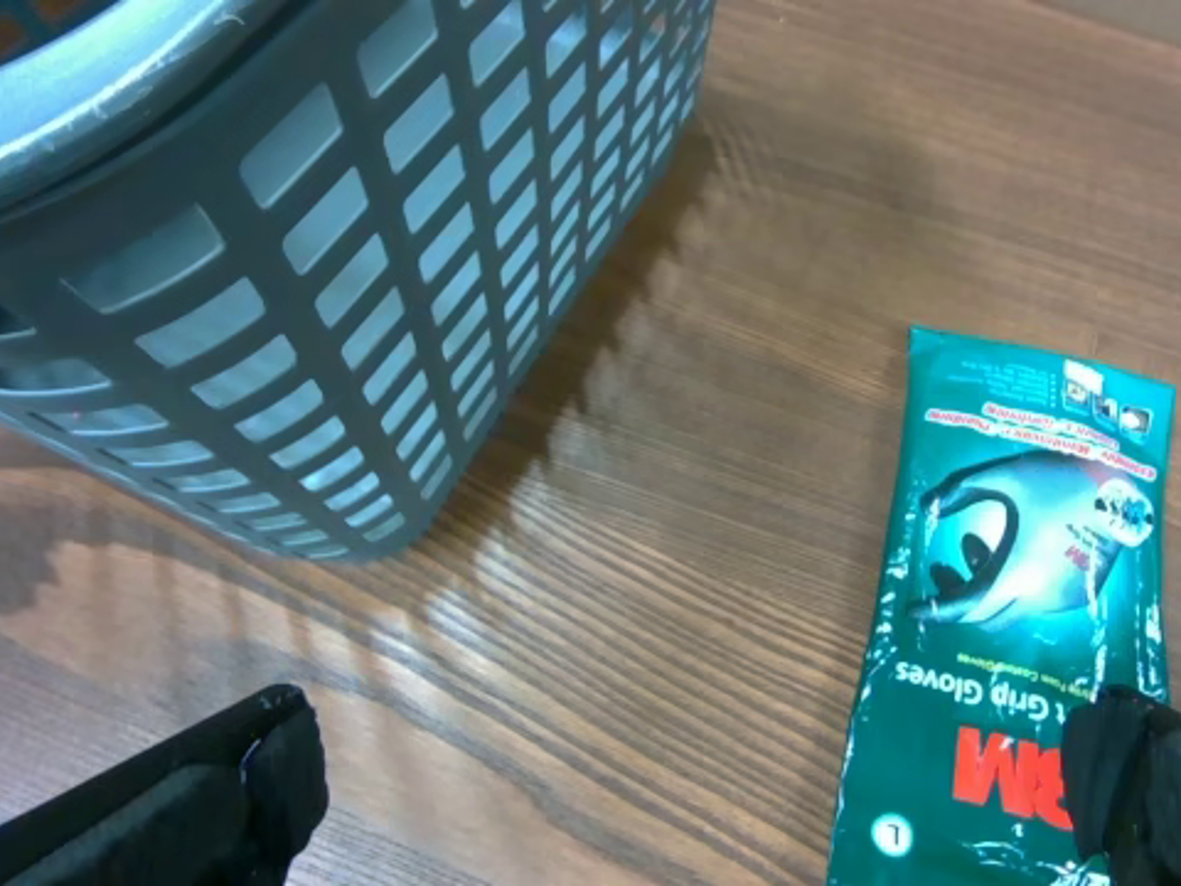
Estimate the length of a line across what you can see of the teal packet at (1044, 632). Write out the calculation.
Physical size ≈ 12.9 cm
Opposite edges: (878, 606), (1165, 651)
Size in the image = √((1165 − 878)² + (651 − 606)²) = 291 px
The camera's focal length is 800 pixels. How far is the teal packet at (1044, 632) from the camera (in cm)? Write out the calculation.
Distance = focal length × physical size / size in the image = 800 × 12.9 / 291 = 35.5 cm
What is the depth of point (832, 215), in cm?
47.7
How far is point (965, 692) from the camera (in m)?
0.34
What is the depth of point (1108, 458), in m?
0.39
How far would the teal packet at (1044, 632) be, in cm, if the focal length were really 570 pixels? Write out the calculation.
Distance = focal length × physical size / size in the image = 570 × 12.9 / 291 = 25.3 cm
